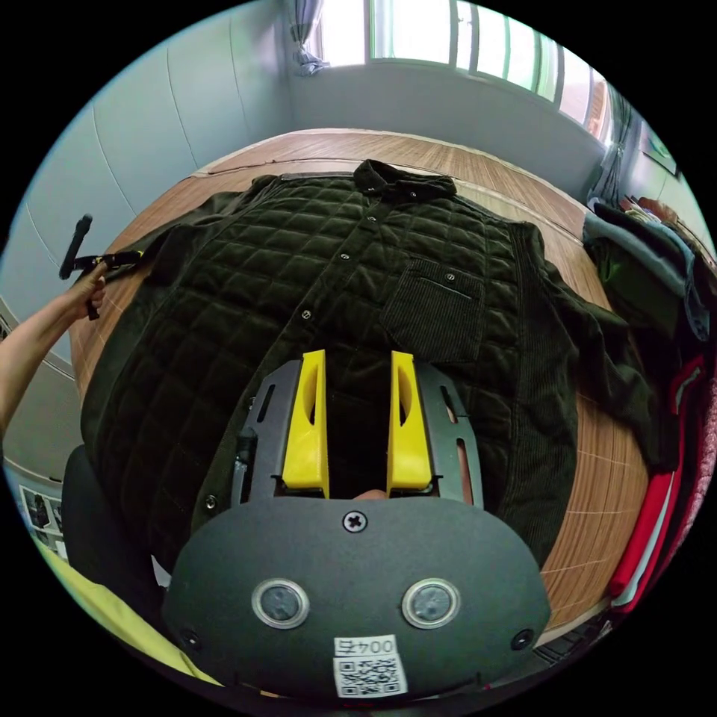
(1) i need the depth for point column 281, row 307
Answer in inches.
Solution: Maybe 7.4 inches.
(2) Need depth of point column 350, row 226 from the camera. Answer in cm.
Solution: About 24.2 centimeters.
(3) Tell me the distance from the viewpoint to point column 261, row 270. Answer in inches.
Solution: Maybe 8.2 inches.
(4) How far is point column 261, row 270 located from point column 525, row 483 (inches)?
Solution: About 13.3 inches.
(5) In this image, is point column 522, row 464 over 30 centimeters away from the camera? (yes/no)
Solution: No
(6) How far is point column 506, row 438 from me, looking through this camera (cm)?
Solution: I'd estimate 14.2 centimeters.
